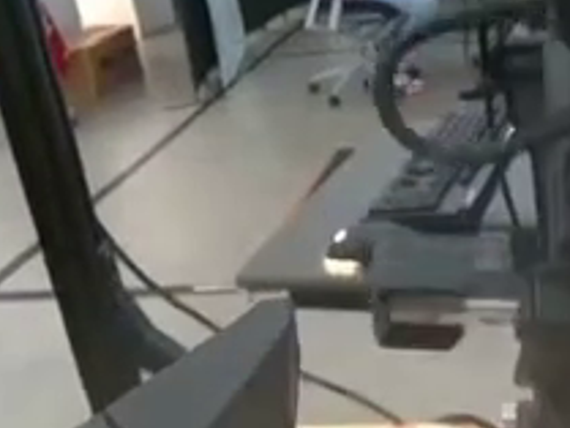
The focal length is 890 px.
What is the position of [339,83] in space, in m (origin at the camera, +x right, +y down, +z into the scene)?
(0.341, -0.779, 5.231)

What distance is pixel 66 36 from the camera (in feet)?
19.150

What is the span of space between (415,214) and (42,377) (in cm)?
197.4

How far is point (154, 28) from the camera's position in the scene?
6.158 m

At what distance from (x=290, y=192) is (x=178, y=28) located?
8.451ft

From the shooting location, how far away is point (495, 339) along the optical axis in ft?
7.650

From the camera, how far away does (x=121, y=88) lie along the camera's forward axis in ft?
20.194

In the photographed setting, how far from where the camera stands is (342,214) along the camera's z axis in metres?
1.213

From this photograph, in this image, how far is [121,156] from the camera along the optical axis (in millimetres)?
4908

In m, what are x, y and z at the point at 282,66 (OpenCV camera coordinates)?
(0.004, -1.002, 6.023)

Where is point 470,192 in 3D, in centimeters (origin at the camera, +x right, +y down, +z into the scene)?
(24.5, -2.9, 113.4)

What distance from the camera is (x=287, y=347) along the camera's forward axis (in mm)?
94

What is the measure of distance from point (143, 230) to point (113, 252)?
315.6 cm

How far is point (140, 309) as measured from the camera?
2.307 ft

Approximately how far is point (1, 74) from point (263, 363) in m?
0.585

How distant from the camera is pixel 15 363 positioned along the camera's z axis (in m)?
2.916

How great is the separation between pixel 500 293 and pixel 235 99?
17.410 ft
